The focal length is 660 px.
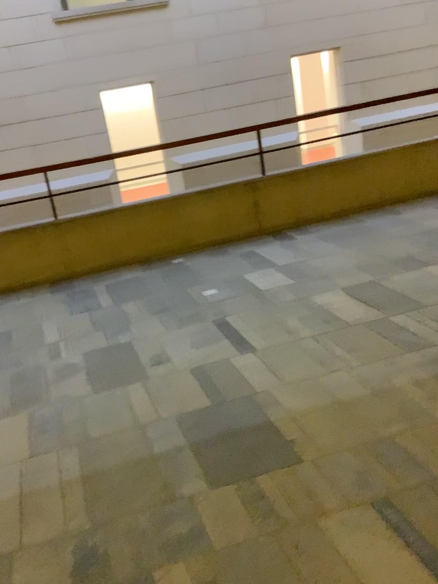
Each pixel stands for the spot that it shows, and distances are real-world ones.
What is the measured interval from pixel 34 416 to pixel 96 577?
4.07ft

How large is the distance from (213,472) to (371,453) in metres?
0.58

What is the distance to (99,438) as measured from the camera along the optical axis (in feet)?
9.21

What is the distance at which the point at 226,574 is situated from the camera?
1.93 meters

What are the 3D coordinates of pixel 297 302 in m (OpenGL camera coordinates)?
(0.47, -0.06, -4.00)

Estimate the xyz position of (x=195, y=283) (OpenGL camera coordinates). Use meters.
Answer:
(-0.17, 0.06, -4.74)

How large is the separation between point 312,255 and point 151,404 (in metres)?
2.30

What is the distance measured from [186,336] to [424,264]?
166 centimetres

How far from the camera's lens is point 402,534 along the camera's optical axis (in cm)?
197

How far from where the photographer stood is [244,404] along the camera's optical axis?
2.90 m

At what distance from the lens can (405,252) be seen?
4.63m

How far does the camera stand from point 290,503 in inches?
86.2

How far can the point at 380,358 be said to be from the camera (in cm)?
311

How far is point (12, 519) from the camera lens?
2.33 metres

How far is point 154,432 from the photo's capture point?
2.79m

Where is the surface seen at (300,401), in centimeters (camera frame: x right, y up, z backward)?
(35, -47, -284)
